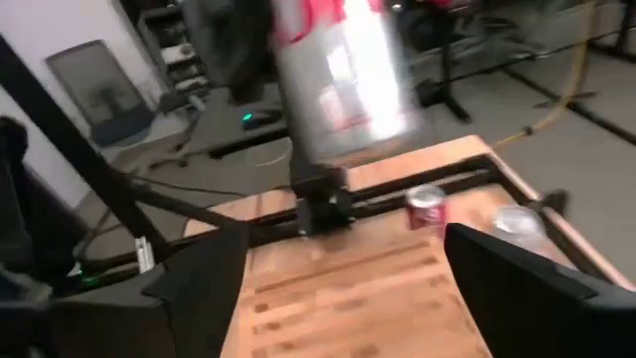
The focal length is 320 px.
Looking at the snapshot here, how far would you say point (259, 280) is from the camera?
41.0cm

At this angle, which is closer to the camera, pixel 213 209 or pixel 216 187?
pixel 213 209

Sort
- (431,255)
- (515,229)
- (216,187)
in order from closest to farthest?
(431,255)
(515,229)
(216,187)

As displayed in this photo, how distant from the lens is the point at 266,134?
3.284ft

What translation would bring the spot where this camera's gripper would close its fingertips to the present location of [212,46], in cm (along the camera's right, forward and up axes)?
(-8.7, 11.0, 10.9)

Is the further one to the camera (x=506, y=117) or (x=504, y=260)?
(x=506, y=117)

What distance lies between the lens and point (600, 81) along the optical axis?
232.6 centimetres

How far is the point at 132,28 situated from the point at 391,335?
351.1cm

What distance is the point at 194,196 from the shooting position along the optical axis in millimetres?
2517

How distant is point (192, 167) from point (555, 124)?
9.301 feet

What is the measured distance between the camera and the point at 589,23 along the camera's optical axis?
2.924 meters

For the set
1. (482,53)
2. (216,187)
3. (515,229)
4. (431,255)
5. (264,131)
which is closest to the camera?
(431,255)

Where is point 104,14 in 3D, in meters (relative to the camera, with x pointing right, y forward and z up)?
(-1.908, 2.767, 1.426)

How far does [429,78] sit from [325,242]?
8.794 ft

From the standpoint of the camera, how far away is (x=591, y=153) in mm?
1803

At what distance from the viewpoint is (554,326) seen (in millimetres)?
64

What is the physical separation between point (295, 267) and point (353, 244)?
0.797 feet

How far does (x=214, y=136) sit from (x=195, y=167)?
199.5 centimetres

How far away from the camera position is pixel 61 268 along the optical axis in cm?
69.5

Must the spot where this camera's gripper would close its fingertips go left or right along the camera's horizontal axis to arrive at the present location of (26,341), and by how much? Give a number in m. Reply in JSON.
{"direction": "left", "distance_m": 0.043}

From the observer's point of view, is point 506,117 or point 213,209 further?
point 506,117

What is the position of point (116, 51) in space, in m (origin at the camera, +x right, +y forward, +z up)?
(-1.876, 2.879, 1.150)

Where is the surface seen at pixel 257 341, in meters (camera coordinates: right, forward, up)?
(-0.072, 0.345, -0.176)

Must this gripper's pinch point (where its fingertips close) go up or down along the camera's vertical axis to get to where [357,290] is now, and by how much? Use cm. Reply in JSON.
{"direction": "down", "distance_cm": 10.8}

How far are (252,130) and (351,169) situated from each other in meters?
0.370

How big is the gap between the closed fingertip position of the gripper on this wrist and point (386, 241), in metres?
0.312

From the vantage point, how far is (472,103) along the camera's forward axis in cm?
254.1
